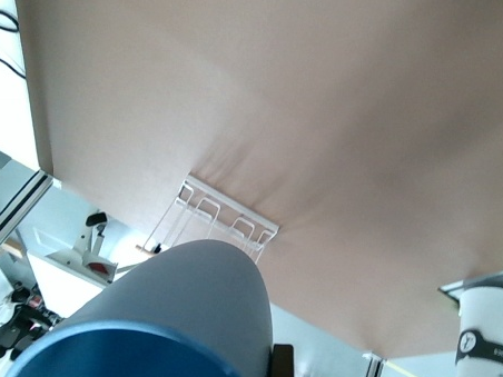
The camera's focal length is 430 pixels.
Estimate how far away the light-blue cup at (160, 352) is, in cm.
12.5
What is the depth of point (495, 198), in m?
0.650
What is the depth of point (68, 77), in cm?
78.7
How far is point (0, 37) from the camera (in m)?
0.767
